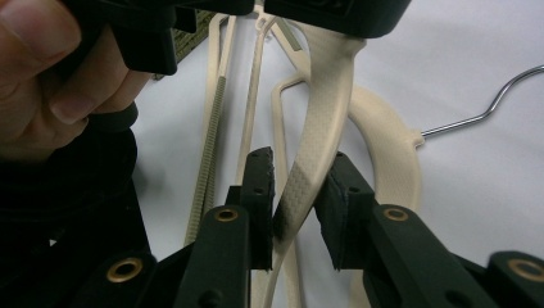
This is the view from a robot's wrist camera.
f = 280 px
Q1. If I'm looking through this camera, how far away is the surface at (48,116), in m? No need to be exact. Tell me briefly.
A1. The surface at (48,116) sits about 0.12 m away.

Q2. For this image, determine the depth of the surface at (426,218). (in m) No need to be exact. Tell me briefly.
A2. Estimated at 0.11 m.

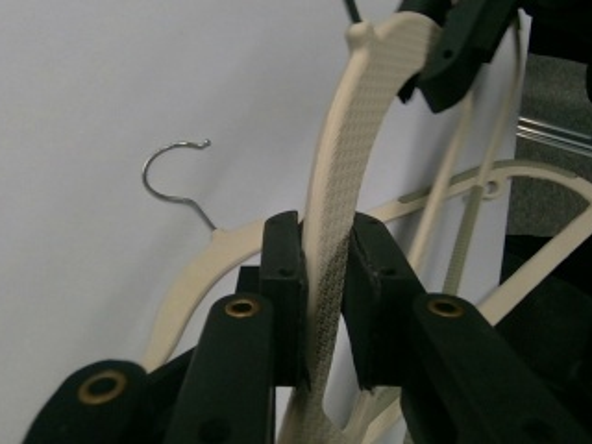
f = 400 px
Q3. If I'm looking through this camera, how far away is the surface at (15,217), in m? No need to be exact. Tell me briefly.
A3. The surface at (15,217) sits about 0.23 m away.

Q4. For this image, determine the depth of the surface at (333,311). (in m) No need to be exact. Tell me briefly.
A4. Estimated at 0.10 m.

